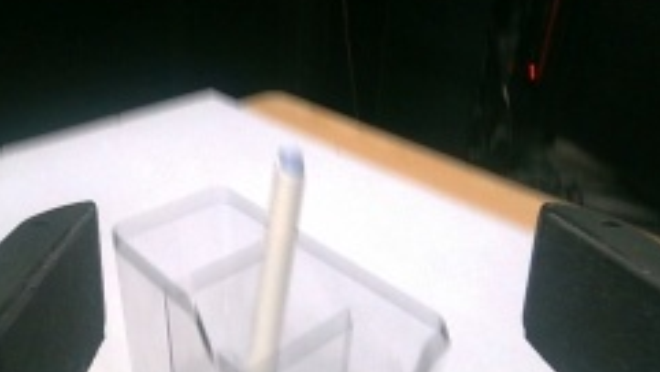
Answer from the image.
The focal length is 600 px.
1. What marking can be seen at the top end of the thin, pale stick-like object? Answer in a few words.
A blue tip
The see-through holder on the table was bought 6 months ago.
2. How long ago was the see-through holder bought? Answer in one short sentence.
The holder was bought 6 months ago.
3. How far into the scene is point column 595, row 105, counting from the camera? Measure in meters. Roughly is fine.
1.94m
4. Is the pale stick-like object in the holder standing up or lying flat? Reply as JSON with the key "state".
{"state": "standing up"}
5. Find the distance between point column 47, row 47 and the camera. Measure in meters. Roughly is fine.
1.13m
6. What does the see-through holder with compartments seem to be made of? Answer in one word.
Plastic
7. farther from camera: the stick seen at column 275, row 269 than point column 524, row 28?
no
8. What's the range from the camera to point column 275, row 247? Measure in meters. Roughly is fine.
0.25m
